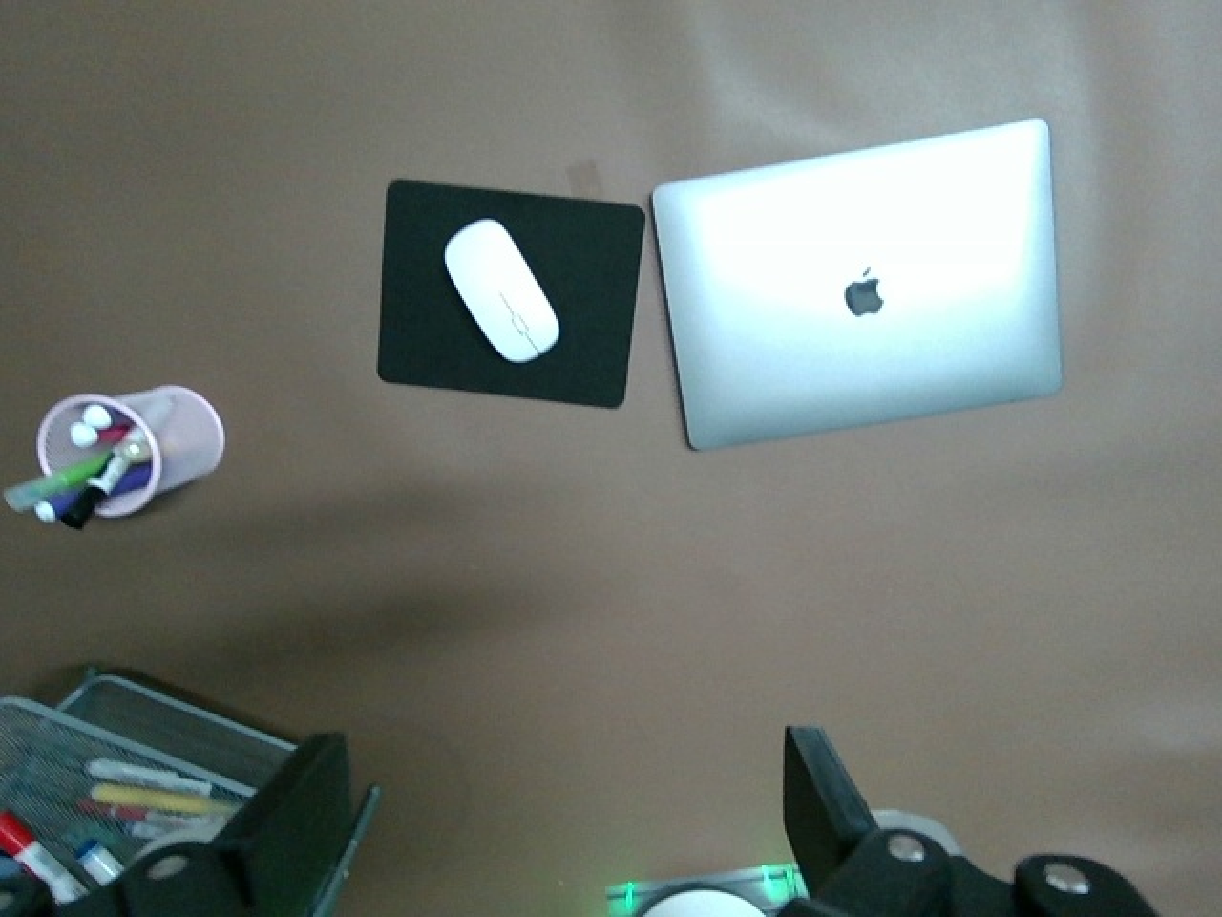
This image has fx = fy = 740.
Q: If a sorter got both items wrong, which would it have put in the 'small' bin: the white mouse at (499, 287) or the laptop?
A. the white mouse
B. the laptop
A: B
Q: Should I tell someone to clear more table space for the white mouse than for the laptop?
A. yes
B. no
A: B
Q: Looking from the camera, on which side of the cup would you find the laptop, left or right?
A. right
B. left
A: A
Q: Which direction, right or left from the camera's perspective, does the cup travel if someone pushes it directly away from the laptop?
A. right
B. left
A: B
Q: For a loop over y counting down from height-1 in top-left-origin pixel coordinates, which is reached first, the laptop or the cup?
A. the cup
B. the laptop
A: A
